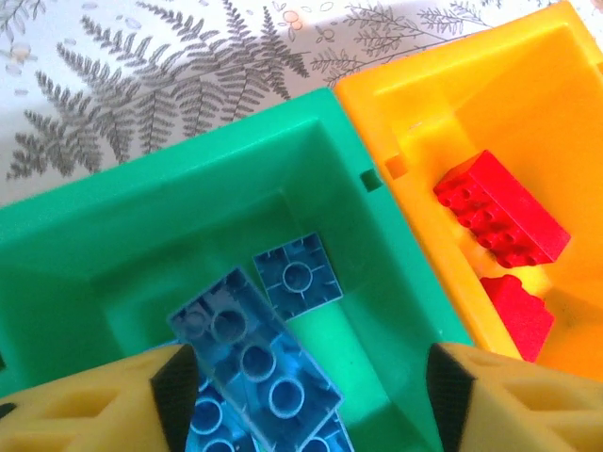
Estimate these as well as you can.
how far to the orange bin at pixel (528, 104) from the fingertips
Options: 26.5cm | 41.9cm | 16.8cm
16.8cm
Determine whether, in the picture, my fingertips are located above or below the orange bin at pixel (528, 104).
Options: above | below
below
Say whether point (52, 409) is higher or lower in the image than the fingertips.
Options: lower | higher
lower
